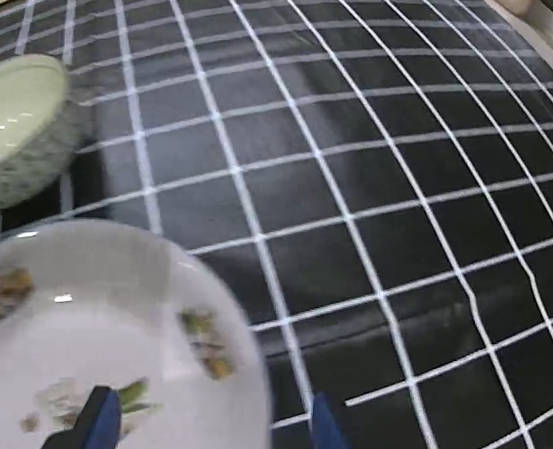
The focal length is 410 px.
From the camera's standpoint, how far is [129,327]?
0.173 metres

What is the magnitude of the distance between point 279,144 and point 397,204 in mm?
78

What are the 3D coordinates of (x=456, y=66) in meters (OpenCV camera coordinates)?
(0.157, -0.140, 0.309)

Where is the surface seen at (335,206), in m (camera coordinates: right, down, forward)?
(0.032, -0.010, 0.222)

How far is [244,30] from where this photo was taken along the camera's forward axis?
312 mm

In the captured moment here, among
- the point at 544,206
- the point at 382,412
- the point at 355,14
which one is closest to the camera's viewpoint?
the point at 382,412

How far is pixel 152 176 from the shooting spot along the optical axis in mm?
227

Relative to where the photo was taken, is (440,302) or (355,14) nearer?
(440,302)

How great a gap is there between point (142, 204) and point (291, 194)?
0.082m

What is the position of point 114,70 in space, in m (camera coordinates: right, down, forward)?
(-0.118, -0.123, 0.280)

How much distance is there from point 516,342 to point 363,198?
0.383ft

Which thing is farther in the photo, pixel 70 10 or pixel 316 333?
pixel 70 10

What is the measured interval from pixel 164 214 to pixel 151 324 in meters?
0.064

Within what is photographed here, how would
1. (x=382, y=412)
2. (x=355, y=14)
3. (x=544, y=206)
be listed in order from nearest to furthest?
(x=382, y=412) → (x=544, y=206) → (x=355, y=14)

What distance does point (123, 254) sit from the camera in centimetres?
17.6

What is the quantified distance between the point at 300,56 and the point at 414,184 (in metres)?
0.134

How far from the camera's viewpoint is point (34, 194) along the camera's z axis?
0.202 meters

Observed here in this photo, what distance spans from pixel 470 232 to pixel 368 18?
22.8 cm

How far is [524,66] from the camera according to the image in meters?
0.331

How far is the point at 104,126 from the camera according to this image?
24.8 centimetres

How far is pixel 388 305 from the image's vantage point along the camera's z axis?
0.193 m

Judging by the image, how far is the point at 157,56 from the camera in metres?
0.289

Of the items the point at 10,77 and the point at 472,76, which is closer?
the point at 10,77
